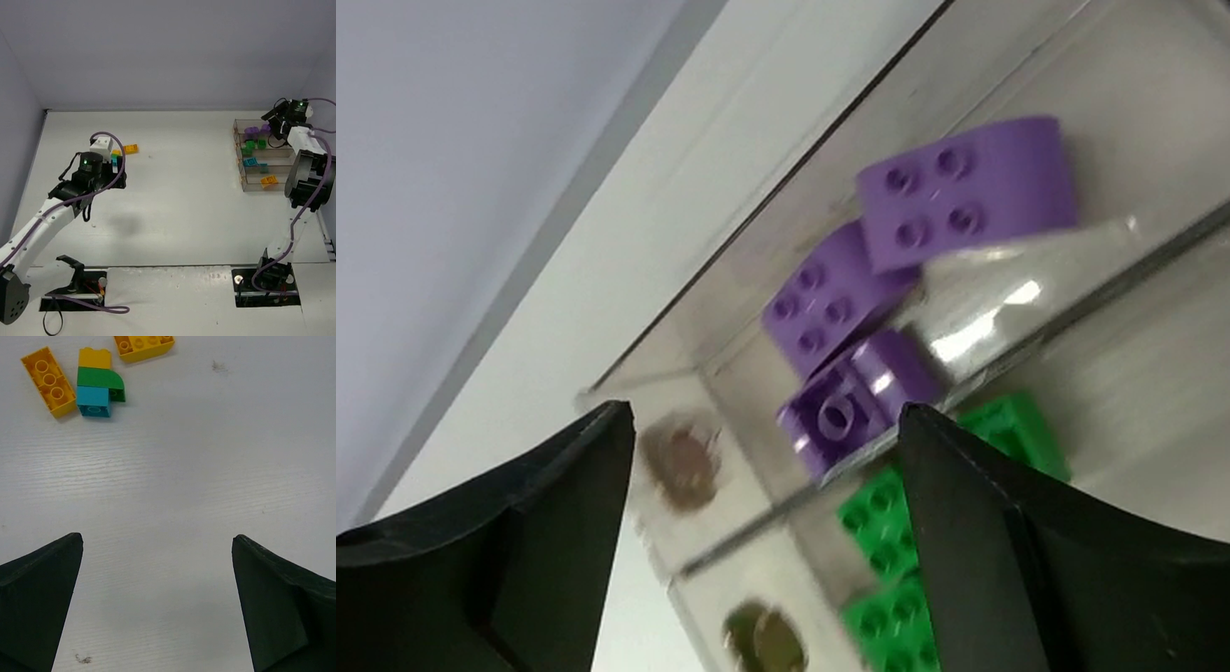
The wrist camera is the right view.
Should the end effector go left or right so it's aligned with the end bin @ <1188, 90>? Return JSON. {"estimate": "right"}
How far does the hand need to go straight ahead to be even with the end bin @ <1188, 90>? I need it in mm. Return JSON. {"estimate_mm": 83}
